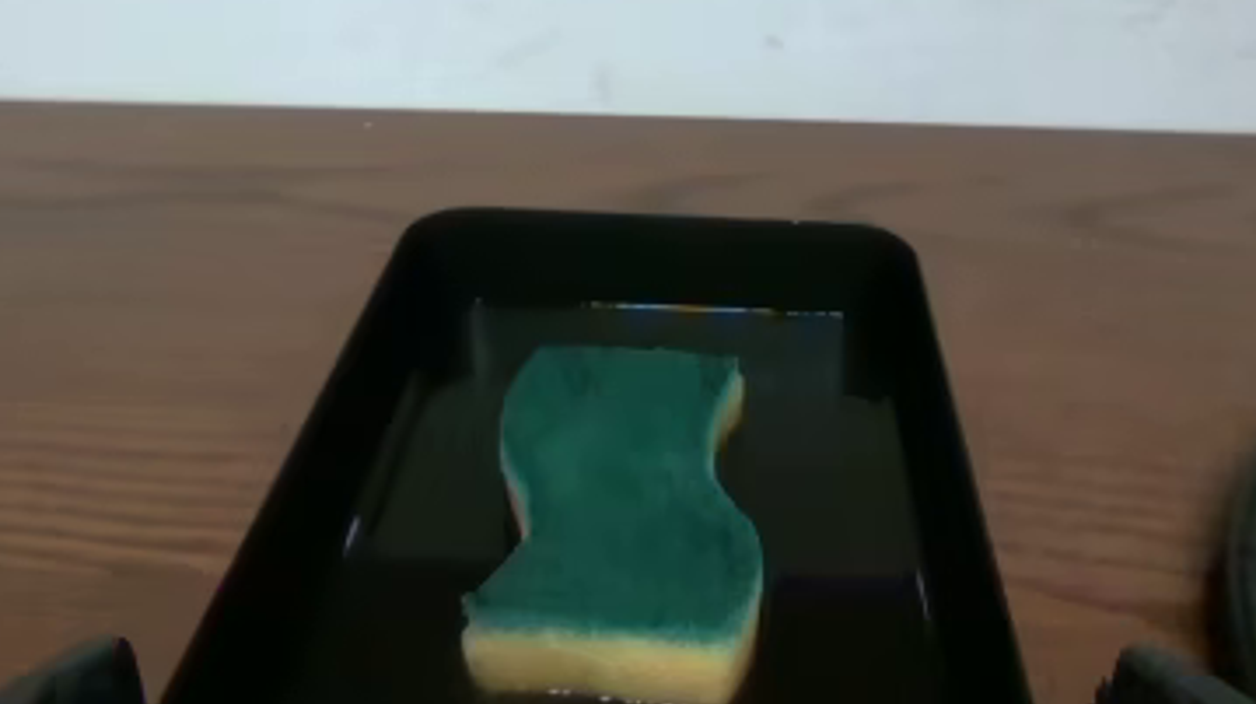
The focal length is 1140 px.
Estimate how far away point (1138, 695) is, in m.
0.09
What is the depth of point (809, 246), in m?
0.42
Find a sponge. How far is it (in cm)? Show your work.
Pixel: (610, 614)
Edges: (517, 513), (757, 537)
Size in the image = sqrt((757 - 517)^2 + (537 - 513)^2) = 241 px
Actual size ≈ 6.4 cm
Depth = focal length * actual size / size in the image = 1140 * 6.4 / 241 = 30.3 cm
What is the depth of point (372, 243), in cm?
49.5
